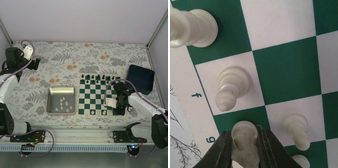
(1) the depth at the pawn @ [296, 127] (inches)? Just the number.
Solution: 4
(2) Determine the distance from the pawn @ [296, 127] to the spot at [180, 53]. Answer in inches. Just the number.
Solution: 3
(3) Give me the range from the camera to the spot at [294, 130]. Answer in inches. Just the number.
Solution: 4
(4) depth from camera for the spot at [291, 41]
Answer in inches. Just the number.
Solution: 3
